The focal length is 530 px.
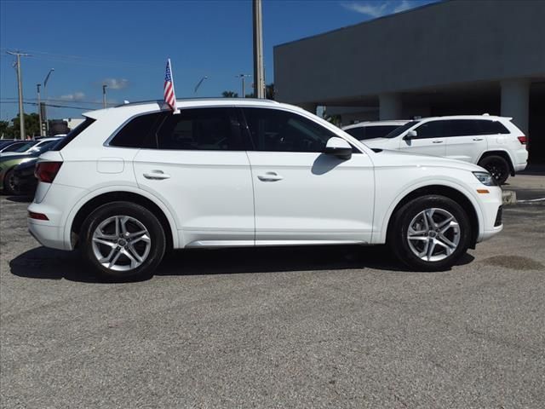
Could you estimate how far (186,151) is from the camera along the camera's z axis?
5.24 meters

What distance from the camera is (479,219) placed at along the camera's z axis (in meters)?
5.48

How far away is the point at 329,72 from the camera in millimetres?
30484

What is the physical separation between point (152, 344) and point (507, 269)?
3774mm

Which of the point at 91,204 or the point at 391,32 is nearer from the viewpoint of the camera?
the point at 91,204

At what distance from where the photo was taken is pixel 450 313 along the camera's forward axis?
423cm

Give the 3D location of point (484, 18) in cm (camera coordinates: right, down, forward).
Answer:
(879, -772, 2206)

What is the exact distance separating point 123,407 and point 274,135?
3122mm

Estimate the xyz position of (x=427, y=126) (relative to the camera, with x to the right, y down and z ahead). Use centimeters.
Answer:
(396, -199, 1360)

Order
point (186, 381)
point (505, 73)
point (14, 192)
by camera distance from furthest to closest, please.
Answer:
point (505, 73), point (14, 192), point (186, 381)

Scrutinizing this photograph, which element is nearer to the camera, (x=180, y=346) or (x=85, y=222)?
(x=180, y=346)

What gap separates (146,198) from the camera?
521cm

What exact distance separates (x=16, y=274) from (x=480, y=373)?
188 inches

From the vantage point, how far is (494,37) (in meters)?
21.8

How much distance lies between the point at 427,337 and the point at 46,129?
67294mm

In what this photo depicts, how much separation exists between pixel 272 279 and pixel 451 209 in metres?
1.96

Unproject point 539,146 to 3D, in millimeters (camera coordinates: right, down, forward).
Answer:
(20063, -4384, 39938)

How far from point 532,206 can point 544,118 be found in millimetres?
35209

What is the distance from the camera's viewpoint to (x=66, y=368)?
3457mm

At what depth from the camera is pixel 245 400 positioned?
299 cm

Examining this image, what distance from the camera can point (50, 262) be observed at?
623 cm

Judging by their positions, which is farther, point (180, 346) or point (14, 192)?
point (14, 192)

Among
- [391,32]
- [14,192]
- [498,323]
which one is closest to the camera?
[498,323]
